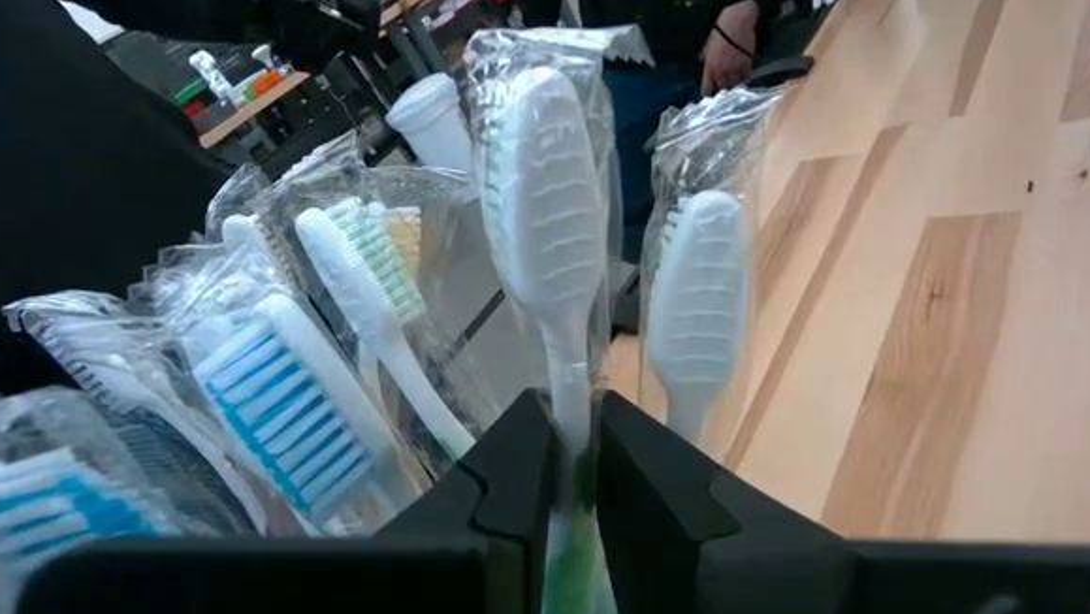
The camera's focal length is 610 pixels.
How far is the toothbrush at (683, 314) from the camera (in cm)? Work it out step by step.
Real span ~ 1.4 cm
Edge pixels: (647, 311), (745, 321)
Span in the image = sqrt((745 - 647)**2 + (321 - 311)**2) = 99 px
Distance = focal length * real span / span in the image = 610 * 1.4 / 99 = 8.6 cm
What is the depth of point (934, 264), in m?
0.286
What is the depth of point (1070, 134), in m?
0.304
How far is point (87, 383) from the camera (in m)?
0.156
